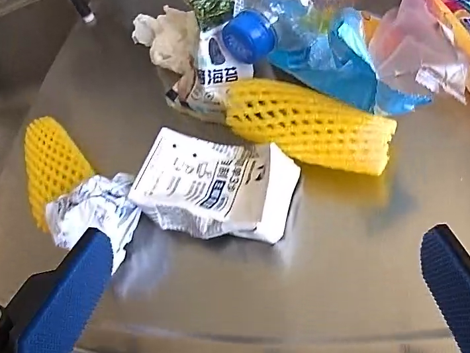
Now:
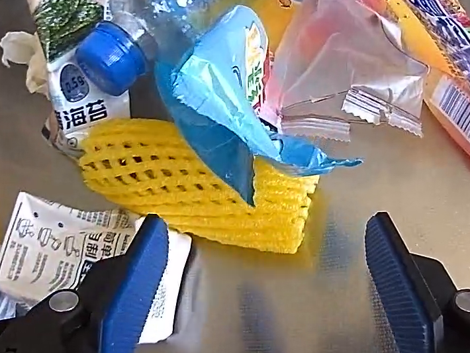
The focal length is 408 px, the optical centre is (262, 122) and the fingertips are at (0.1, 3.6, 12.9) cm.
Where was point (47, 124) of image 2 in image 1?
[176, 86]
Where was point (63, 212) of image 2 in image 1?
[199, 145]
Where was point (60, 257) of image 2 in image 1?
[193, 179]
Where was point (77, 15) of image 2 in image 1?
[219, 4]
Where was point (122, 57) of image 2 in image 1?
[262, 35]
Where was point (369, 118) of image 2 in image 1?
[431, 88]
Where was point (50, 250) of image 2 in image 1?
[183, 174]
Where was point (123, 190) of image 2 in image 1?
[259, 124]
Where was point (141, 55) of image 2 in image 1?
[274, 35]
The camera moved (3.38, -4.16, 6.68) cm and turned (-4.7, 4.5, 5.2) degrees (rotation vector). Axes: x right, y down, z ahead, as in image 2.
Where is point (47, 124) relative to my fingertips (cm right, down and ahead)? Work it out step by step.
Match in image 1: (176, 86)
Lens distortion: too large to triangulate
Depth ≈ 20.5 cm
Right of the camera ≈ -12.0 cm
Down from the camera ≈ 0.1 cm
From the fingertips = (right, down, depth) - fingertips = (-12.0, 0.1, 20.5) - (0.1, 3.6, 12.9) = (-12.1, -3.5, 7.6) cm
Would the fingertips close on that exact spot? no
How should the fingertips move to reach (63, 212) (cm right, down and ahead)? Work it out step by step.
Match in image 1: (199, 145)
Lens distortion: too large to triangulate
Depth ≈ 16.1 cm
Right of the camera ≈ -8.8 cm
Down from the camera ≈ 4.0 cm
From the fingertips = (right, down, depth) - fingertips = (-8.8, 4.0, 16.1) - (0.1, 3.6, 12.9) = (-8.9, 0.4, 3.2) cm
Would the fingertips close on that exact spot? no
